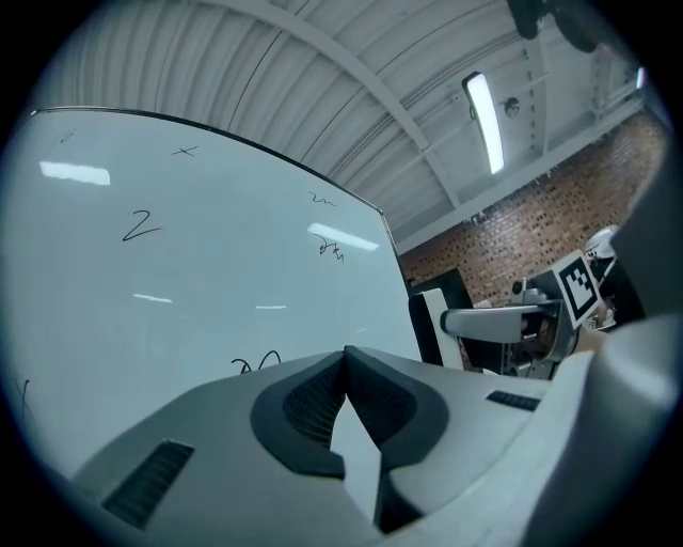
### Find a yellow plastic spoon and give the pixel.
This image doesn't seem to have a yellow plastic spoon in it.

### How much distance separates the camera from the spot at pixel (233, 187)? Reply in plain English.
About 20.9 centimeters from the camera.

